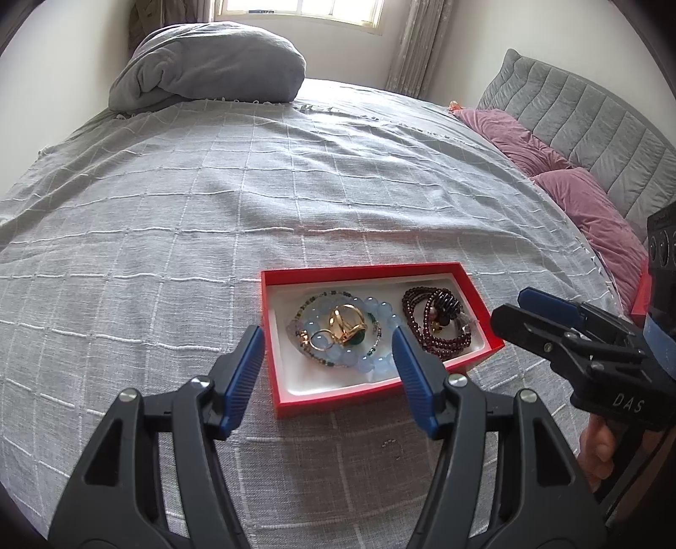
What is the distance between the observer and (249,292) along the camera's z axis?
0.225 metres

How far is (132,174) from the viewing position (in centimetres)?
31.2

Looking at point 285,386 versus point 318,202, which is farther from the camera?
point 318,202

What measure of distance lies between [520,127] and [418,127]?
31.35 inches

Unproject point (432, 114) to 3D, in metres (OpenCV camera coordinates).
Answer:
(0.505, -0.725, 1.019)

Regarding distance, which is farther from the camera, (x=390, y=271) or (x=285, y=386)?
(x=390, y=271)

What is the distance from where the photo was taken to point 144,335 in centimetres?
17.3

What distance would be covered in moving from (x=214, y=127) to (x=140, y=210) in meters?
0.300

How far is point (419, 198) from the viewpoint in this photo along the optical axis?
0.391 metres

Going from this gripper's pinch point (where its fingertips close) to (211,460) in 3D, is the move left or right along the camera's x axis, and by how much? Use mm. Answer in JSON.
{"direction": "left", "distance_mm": 29}

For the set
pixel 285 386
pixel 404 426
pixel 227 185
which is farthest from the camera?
pixel 227 185

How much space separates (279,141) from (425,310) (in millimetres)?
410

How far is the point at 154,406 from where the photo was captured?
6.2 centimetres

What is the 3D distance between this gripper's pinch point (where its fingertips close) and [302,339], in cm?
4.1

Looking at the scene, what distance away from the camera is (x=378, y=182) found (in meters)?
0.394

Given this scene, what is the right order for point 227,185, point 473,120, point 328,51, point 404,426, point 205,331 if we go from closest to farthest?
point 404,426
point 205,331
point 227,185
point 473,120
point 328,51

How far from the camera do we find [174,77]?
0.445 m

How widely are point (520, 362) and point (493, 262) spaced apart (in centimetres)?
15.5

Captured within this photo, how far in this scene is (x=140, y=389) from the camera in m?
0.145

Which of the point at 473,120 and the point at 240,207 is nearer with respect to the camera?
the point at 240,207

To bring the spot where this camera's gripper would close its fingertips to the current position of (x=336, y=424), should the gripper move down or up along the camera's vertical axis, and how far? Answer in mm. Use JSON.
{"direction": "down", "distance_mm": 81}

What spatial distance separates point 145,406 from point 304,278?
13.8 centimetres

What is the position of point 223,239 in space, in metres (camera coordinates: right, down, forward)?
(-0.112, -0.029, 0.265)

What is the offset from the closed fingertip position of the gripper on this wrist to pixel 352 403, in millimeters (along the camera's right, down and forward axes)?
(17, 54, 20)

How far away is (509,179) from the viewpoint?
60.0 cm

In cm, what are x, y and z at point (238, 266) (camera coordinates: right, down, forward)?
(-8.6, 0.1, 24.2)

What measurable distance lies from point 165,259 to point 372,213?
0.246m
